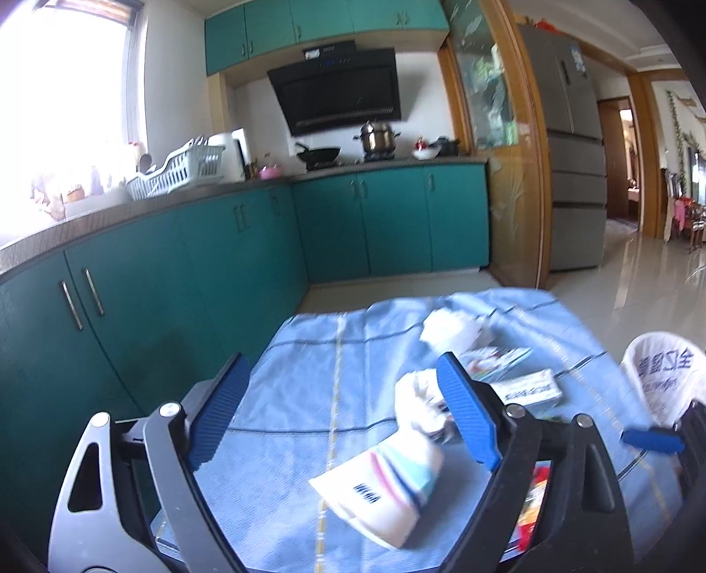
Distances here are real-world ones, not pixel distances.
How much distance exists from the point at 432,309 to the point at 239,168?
109.1 centimetres

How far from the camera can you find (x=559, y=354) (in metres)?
0.27

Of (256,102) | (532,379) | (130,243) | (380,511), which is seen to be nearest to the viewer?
(380,511)

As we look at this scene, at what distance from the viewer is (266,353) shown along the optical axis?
41.0cm

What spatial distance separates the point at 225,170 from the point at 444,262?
144.9cm

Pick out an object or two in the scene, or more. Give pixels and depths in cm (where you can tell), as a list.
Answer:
- white wad [449,330]: 30.5 cm
- grey fridge [573,154]
- striped white carton [384,489]: 15.2 cm
- blue cloth [309,362]: 37.7 cm

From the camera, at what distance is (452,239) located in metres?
1.69

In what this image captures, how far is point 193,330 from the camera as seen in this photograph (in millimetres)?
678

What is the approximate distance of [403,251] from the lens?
1.75 m

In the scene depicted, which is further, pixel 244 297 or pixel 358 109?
pixel 358 109

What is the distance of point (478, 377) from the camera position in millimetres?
234

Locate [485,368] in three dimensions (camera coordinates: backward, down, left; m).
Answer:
(-0.240, 0.087, -0.146)

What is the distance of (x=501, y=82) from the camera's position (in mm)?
962

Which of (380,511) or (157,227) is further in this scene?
(157,227)

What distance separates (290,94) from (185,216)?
1.52 meters

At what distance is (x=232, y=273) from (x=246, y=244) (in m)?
0.18

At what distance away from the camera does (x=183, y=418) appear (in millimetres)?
66

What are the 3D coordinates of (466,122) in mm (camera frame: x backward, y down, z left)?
(-1614, -1204, -930)
